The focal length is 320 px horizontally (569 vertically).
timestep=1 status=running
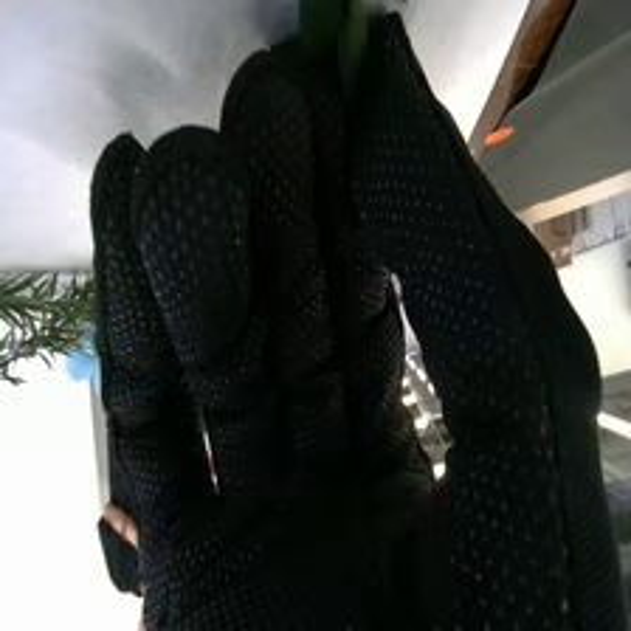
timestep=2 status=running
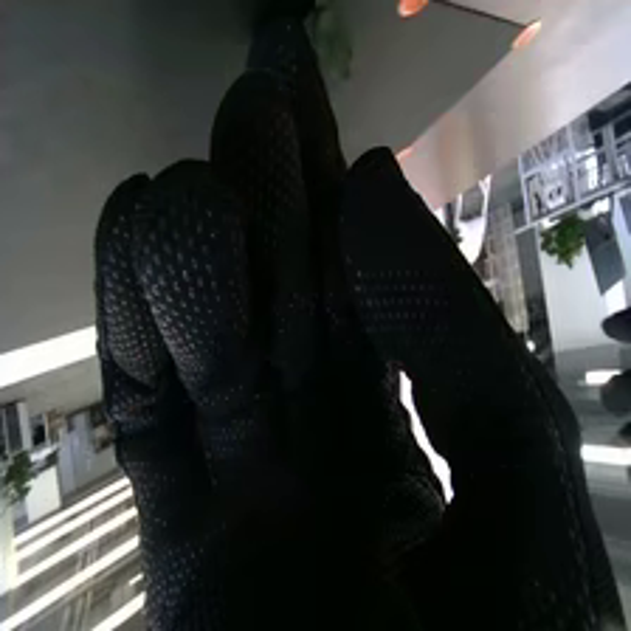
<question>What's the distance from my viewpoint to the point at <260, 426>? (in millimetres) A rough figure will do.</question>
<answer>75 mm.</answer>
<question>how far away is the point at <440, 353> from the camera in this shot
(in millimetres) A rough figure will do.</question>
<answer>64 mm.</answer>
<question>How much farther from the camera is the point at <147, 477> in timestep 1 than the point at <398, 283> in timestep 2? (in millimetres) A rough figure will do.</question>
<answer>23 mm.</answer>
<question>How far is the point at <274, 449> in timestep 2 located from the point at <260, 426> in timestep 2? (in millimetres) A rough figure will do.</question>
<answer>5 mm.</answer>
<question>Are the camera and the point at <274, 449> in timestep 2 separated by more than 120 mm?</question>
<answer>No.</answer>
